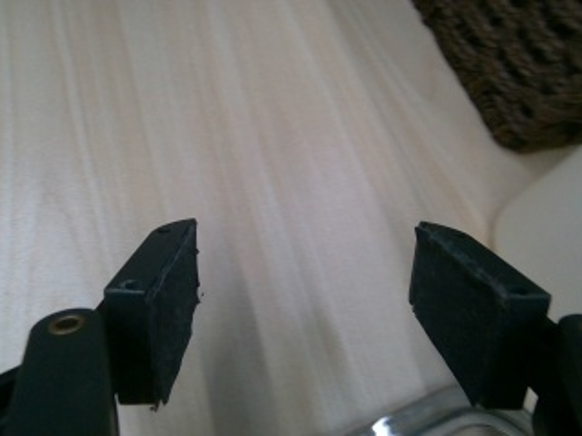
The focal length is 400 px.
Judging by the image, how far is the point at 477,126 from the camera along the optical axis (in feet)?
0.611

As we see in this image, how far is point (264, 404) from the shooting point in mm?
119

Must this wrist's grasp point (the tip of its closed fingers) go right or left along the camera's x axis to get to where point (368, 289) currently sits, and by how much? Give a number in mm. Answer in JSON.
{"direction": "right", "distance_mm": 25}

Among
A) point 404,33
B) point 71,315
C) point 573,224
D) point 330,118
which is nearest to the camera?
point 71,315

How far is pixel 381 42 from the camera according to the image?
20.0cm

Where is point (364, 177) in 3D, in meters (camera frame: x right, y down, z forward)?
(0.030, -0.017, 0.162)

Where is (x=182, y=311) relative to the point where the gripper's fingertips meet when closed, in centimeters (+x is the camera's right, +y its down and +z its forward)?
(-2.4, 1.3, -3.3)

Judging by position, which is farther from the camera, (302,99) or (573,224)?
(302,99)

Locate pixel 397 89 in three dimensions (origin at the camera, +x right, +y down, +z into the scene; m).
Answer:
(0.049, -0.060, 0.187)

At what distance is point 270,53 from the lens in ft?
0.600

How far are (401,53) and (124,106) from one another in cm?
13.4

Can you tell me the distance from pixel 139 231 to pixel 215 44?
3.82 inches

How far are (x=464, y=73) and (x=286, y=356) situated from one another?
0.504 feet

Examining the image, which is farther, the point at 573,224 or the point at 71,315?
the point at 573,224

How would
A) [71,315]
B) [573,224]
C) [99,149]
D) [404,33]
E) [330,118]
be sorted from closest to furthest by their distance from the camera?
[71,315] < [573,224] < [99,149] < [330,118] < [404,33]

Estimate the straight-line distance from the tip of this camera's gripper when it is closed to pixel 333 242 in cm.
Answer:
3.7

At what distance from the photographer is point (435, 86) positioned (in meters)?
0.193

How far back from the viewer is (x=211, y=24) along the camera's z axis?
18.4 centimetres

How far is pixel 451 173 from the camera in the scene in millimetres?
172

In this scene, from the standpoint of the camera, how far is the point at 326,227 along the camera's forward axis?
0.489 ft

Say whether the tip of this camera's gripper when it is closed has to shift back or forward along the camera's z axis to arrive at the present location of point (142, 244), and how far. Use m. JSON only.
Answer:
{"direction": "back", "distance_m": 0.034}

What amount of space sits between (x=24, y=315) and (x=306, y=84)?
0.462 ft

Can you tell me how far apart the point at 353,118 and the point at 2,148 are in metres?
0.139

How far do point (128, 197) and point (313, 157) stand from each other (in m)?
0.073

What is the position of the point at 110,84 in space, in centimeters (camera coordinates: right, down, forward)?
(-7.5, -5.5, 15.8)

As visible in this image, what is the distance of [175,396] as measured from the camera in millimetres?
115
